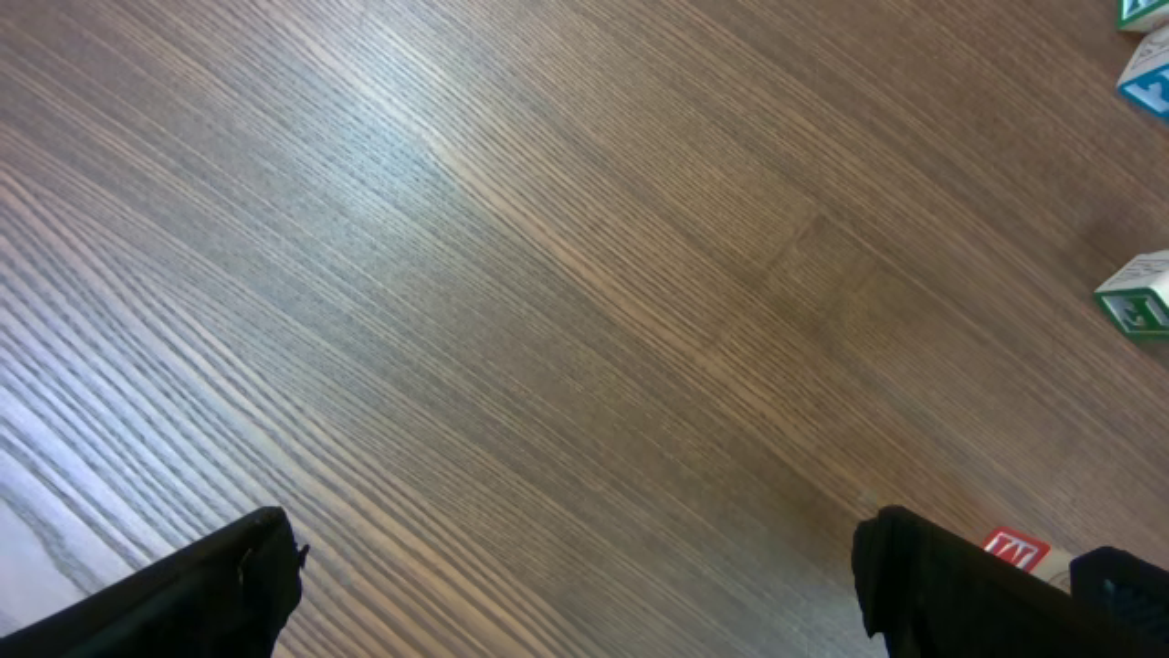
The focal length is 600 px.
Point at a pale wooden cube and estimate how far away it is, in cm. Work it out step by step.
Location: (1135, 293)
Endpoints: (1131, 262), (1131, 337)
Size in the image = 337 - 262 = 75 px
Physical size ≈ 3.7 cm
Distance = focal length · physical size / size in the image = 600 · 3.7 / 75 = 29.6 cm
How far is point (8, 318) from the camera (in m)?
0.256
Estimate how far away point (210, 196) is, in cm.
26.4
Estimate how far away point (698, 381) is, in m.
0.277
